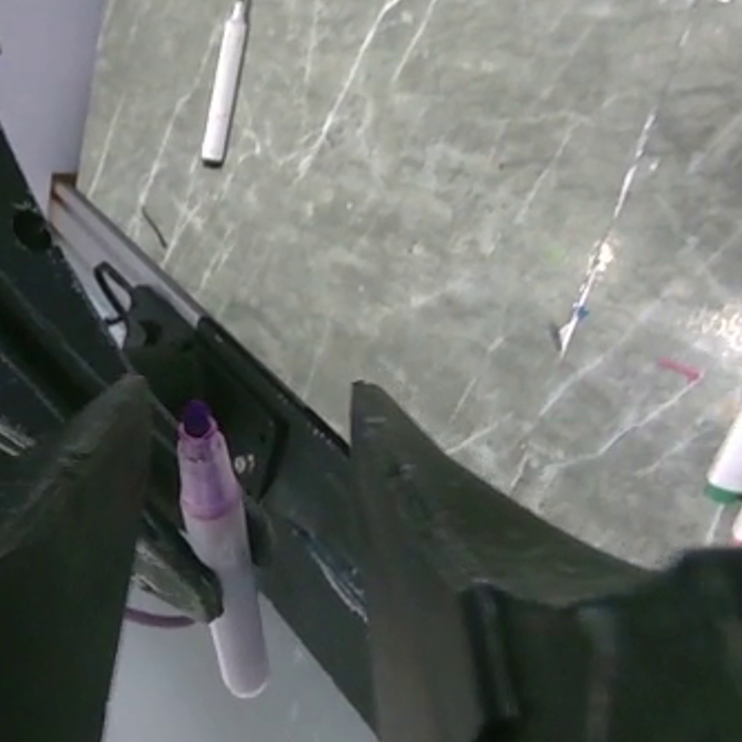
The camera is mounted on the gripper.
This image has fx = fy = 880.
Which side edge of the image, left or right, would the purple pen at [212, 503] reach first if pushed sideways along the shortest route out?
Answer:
left
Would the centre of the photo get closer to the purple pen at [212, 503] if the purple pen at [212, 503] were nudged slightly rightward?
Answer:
yes
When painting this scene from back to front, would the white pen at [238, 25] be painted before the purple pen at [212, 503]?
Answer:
yes
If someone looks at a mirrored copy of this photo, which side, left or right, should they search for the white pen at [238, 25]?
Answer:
right
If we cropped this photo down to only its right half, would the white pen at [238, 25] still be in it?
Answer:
no
